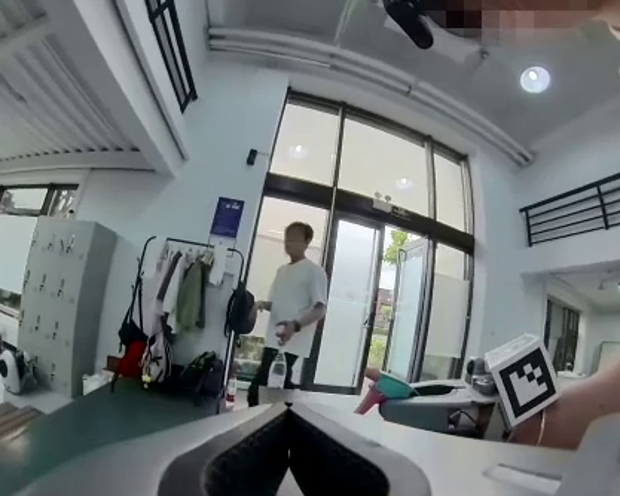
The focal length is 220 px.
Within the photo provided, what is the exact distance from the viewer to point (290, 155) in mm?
3061

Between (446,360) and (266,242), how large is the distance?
125.94 inches

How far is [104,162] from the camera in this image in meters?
2.106

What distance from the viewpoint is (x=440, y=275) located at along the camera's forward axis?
3167 mm

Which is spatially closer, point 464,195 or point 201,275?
point 201,275

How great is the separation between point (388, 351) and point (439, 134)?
383.6 centimetres

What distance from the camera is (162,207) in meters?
2.210

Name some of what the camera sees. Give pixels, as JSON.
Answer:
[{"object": "water bottle", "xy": [277, 370]}]

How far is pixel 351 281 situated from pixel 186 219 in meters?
2.083

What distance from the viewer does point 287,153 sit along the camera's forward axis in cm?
305.7

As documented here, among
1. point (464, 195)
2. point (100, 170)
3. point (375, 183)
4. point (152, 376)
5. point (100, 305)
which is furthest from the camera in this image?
point (464, 195)

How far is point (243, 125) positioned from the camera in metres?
2.685

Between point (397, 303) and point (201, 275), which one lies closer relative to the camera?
point (201, 275)

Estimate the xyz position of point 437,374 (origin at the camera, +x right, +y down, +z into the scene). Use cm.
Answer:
(202.5, 184.9, 287.7)

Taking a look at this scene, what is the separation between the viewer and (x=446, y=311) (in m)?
3.055

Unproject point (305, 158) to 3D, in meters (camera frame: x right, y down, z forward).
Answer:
(-0.048, -1.245, 3.104)

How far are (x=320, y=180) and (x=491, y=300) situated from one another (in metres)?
3.157

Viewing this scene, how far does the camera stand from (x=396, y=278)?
344.1cm
